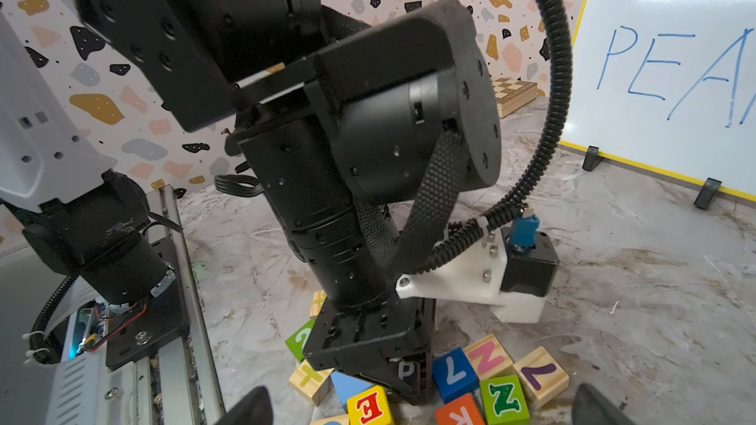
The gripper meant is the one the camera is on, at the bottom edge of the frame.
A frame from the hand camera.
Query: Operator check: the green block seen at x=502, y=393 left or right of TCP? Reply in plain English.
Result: To reach the green block seen at x=502, y=393, the hand has to go right.
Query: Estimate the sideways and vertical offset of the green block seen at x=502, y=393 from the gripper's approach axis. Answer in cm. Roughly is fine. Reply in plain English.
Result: In the gripper frame, pointing the fingers straight at the green block seen at x=502, y=393 calls for a shift of 6 centimetres right and 12 centimetres down.
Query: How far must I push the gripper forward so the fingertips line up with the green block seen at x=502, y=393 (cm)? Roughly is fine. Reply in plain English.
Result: The approach-axis offset between the TCP and the green block seen at x=502, y=393 is 9 centimetres.
